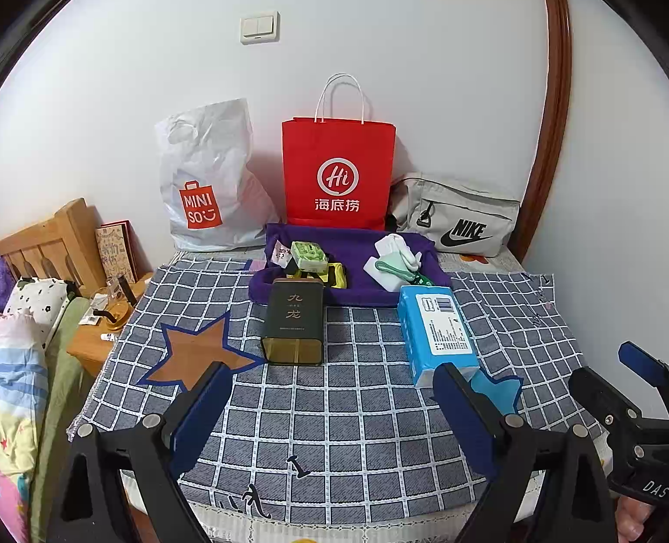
### Depth reading at the spot at pixel (494, 456)? A rough figure will do.
about 5 cm

### Which is the more distant of the spot at pixel (480, 164) and the spot at pixel (426, 72)?
the spot at pixel (480, 164)

### Compared with the spot at pixel (548, 201), is the spot at pixel (444, 306) farther from the camera?
no

### In this picture, how far from the camera is the spot at pixel (328, 194)? A rough figure will do.
about 56 cm

### So how far away from us is the spot at pixel (441, 199) in this picture? A rough figure will do.
about 56 cm

### Please determine how far apart the spot at pixel (548, 201) and the spot at pixel (328, 194) are. A rough figure will do.
about 67 cm

### Between the spot at pixel (426, 72) and the spot at pixel (444, 306), how far is it? A rough figure will do.
about 55 cm

